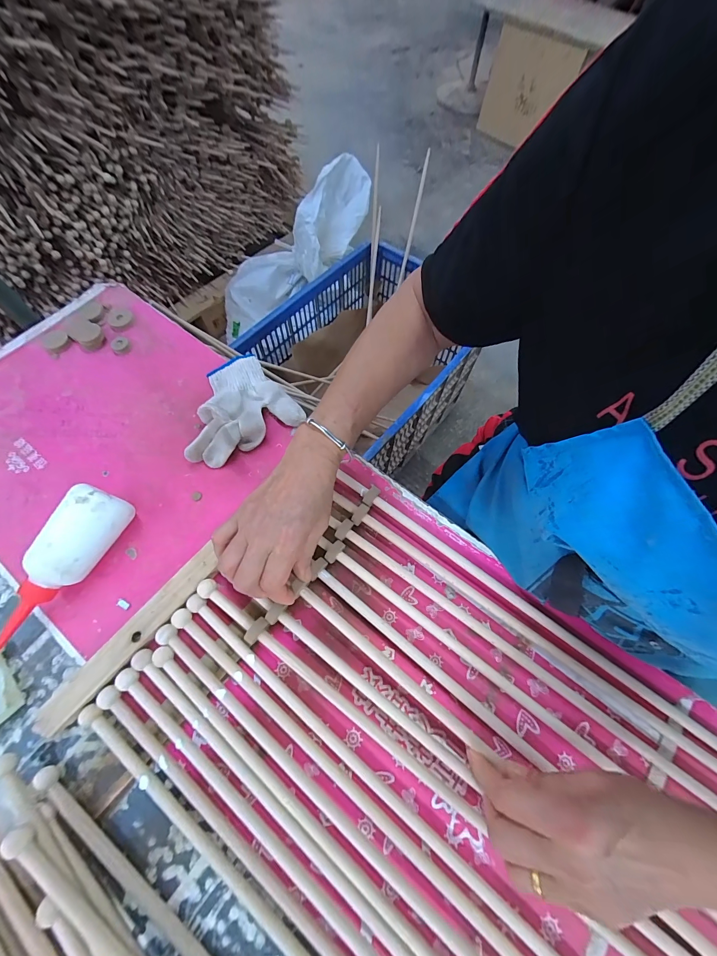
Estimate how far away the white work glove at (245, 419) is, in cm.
43.1
